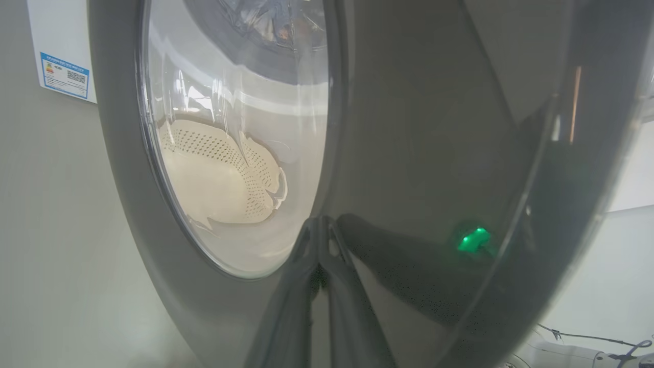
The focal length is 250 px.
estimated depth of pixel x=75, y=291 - 17.0 inches
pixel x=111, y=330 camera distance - 17.5 inches
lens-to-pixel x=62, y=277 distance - 16.8 inches
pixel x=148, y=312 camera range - 19.5 inches
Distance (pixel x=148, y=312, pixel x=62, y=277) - 6.4 inches
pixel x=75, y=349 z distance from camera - 15.8 inches
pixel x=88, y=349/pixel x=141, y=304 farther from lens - Pixel x=141, y=304
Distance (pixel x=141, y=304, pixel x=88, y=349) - 4.1 inches
